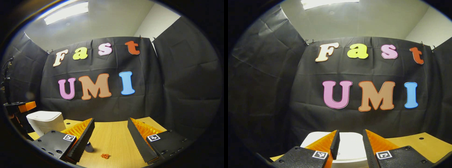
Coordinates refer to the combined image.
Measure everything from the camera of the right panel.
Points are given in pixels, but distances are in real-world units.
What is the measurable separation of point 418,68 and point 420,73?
6.5cm

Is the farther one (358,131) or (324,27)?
(324,27)

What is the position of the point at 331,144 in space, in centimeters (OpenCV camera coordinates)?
(-1.4, 8.7, 8.4)

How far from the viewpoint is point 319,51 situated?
1007mm

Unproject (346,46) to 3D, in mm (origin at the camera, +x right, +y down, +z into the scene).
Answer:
(61, -503, 935)

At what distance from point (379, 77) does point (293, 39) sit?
1028 millimetres

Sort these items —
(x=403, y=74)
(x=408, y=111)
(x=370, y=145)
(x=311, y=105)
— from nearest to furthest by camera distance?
1. (x=370, y=145)
2. (x=408, y=111)
3. (x=403, y=74)
4. (x=311, y=105)

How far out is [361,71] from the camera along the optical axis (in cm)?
77.8

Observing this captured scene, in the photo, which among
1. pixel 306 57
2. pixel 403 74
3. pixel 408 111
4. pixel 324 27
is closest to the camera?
pixel 408 111

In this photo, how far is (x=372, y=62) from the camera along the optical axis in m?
0.792

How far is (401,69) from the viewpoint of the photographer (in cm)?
67.6

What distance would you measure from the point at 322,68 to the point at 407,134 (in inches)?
46.27

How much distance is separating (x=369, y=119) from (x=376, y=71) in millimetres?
502

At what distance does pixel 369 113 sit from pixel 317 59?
0.855m

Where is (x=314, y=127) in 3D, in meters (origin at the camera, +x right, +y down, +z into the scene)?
(-0.296, 0.520, 0.791)

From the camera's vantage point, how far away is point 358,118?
68.2 centimetres

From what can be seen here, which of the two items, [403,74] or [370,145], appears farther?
[403,74]

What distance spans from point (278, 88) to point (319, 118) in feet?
1.742

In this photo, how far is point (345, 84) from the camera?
0.771m

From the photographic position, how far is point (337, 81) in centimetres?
81.0

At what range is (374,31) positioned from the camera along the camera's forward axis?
1475 millimetres

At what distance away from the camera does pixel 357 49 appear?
881mm

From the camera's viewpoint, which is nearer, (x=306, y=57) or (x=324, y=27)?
(x=306, y=57)
